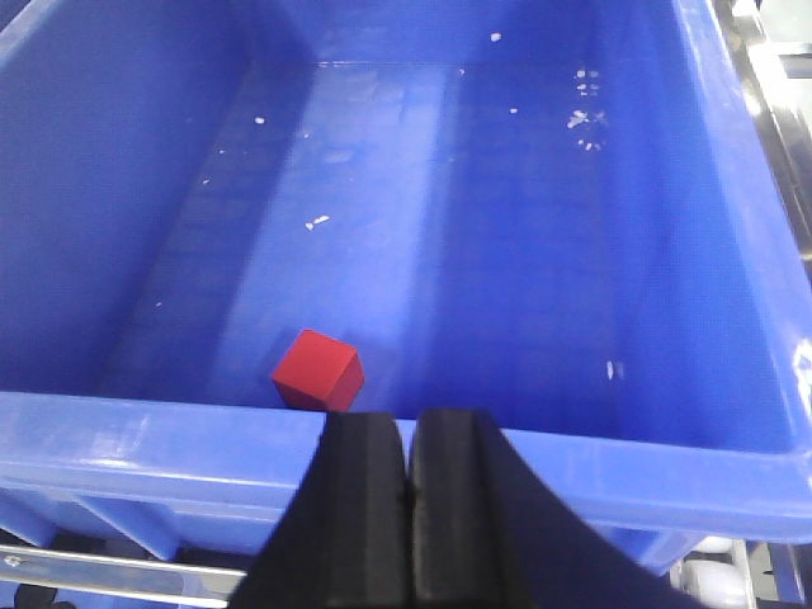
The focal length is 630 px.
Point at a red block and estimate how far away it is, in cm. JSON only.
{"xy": [317, 371], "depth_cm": 33.4}
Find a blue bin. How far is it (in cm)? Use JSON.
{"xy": [711, 477], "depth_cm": 15.9}
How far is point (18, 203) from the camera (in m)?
0.323
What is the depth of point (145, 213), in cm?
43.1
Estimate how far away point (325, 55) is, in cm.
58.3
